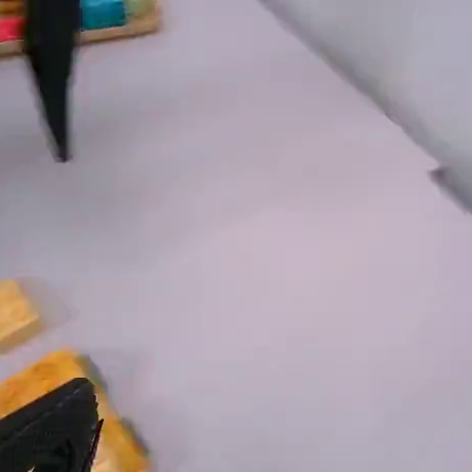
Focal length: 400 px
Prompt: From where this photo was taken, how far away is the loose block @ (2, 314)?
(A) 4.9 inches
(B) 9.9 inches
Response: B

Prompt: The car @ (122, 453) relative to the end effector axis, up/down, as seen from the wrist camera?
(A) up by 4.6 inches
(B) down by 4.6 inches
Response: B

Prompt: Looking down the gripper's axis, how far ahead of the tips is the car @ (122, 453)?
(A) 6.1 inches
(B) 2.9 inches
(C) 1.4 inches
Response: B

Prompt: Would you need to slide right to line up with the loose block @ (2, 314)?
(A) Yes
(B) No
Response: B

Prompt: How much do the fingers need to go left or right to get in line with the car @ (122, 453)?
(A) left by 3.5 inches
(B) right by 3.5 inches
Response: A

